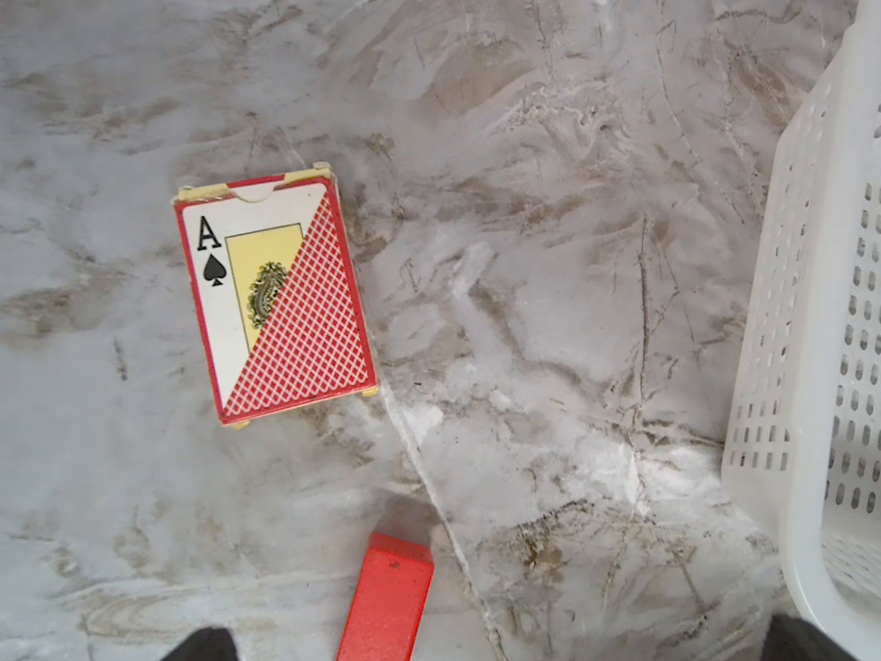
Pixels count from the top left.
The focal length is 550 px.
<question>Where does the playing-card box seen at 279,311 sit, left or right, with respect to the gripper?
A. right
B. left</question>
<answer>B</answer>
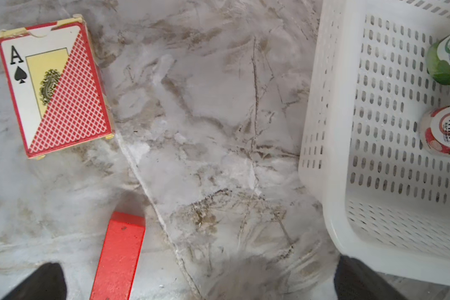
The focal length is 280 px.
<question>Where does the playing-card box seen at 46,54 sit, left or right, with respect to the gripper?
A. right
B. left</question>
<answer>B</answer>
